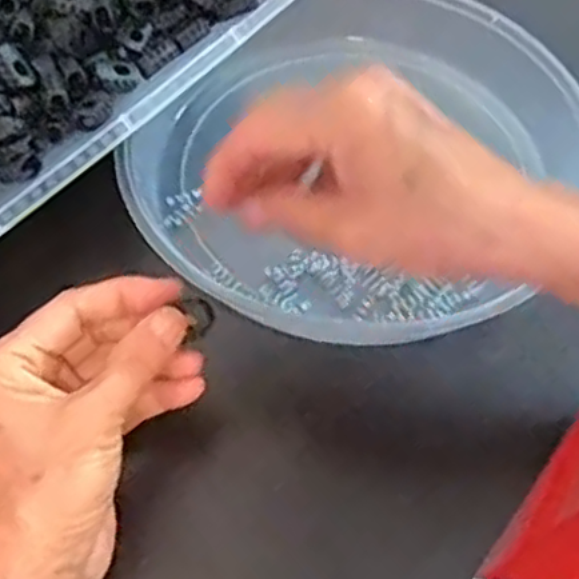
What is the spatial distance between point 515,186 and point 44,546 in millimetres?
202

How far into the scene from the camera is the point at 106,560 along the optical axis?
317 millimetres

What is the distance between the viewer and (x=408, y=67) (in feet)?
1.613

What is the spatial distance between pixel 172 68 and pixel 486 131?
0.187m

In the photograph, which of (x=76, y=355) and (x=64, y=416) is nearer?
(x=64, y=416)

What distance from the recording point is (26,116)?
380 millimetres

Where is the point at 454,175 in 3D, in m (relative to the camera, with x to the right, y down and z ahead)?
(0.057, -0.039, 0.286)

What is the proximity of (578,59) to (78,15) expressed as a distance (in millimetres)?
344

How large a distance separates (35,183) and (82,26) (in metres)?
0.085

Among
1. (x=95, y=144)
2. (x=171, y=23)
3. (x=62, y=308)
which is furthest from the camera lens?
(x=171, y=23)

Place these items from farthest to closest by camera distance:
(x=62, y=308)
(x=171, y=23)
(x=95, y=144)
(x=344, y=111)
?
(x=171, y=23) → (x=95, y=144) → (x=62, y=308) → (x=344, y=111)

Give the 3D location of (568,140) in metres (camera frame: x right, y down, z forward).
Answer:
(0.148, -0.079, 0.439)

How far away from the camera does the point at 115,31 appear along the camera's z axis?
1.316 ft

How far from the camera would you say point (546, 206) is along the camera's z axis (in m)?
0.289

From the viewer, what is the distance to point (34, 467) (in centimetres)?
29.3

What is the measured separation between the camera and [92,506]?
0.982 feet

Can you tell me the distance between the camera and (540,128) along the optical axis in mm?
456

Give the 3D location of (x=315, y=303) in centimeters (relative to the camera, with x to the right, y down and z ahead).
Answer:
(1.2, 0.7, 39.8)

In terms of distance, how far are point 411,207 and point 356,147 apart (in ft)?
0.091

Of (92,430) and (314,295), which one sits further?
(314,295)

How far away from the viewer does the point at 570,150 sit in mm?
437

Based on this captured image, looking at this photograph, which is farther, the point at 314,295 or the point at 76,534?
the point at 314,295

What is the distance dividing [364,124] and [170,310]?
0.350 feet
